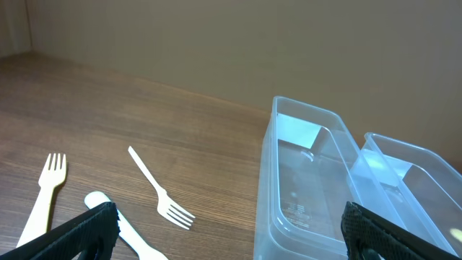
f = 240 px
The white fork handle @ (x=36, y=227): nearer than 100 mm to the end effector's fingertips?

no

